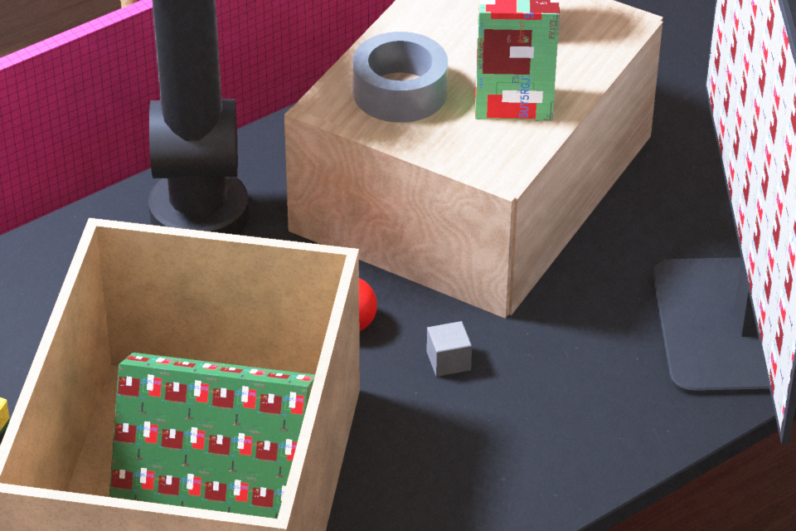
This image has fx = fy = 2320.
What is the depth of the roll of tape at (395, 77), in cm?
268.6
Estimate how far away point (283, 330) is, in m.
2.60
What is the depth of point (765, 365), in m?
2.52
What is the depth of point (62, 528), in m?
2.28
